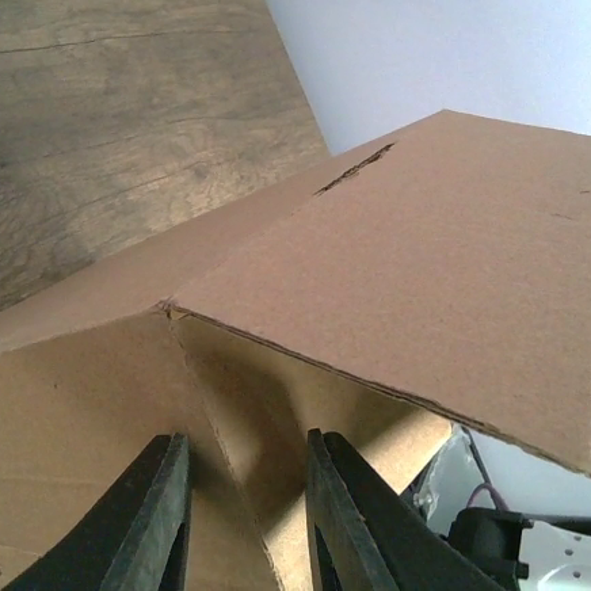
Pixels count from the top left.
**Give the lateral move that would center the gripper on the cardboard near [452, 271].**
right: 3.7 centimeters

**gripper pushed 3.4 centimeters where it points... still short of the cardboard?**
no

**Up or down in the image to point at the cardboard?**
up

